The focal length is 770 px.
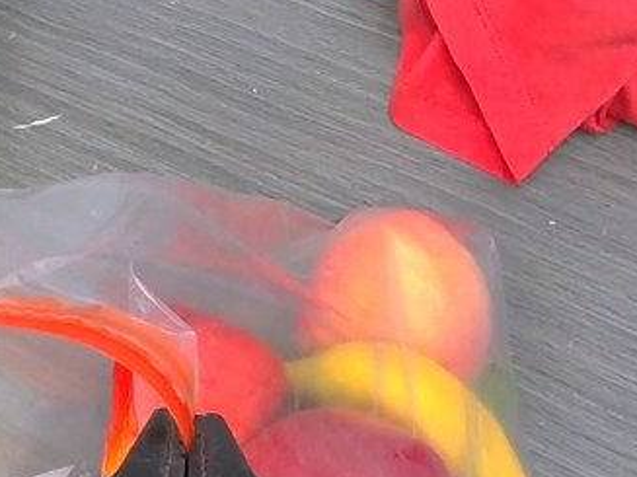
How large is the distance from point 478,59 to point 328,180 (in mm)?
83

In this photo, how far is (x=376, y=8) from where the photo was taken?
411mm

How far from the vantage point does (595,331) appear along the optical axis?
35.4 centimetres

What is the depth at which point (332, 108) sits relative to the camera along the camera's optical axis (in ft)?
1.284

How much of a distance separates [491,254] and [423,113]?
0.243 feet

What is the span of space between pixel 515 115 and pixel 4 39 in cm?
26.3

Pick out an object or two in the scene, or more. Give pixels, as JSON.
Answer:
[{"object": "yellow banana", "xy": [452, 415]}, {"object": "clear zip-top bag", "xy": [24, 425]}, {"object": "red-orange zipper", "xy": [41, 320]}]

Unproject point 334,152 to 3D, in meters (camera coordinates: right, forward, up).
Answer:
(0.006, 0.383, 0.040)

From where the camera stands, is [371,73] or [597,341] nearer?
[597,341]

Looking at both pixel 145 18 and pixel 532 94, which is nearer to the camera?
pixel 532 94

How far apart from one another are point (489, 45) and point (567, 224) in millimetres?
88

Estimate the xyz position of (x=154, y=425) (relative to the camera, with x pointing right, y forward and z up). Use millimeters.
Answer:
(-28, 127, -32)

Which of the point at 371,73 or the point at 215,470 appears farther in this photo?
the point at 371,73

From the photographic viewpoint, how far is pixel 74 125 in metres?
0.389

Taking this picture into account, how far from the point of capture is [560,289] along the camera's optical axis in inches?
14.18

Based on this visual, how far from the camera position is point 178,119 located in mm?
390

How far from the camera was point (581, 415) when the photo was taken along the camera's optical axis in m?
0.341

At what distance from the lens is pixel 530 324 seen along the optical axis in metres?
0.355
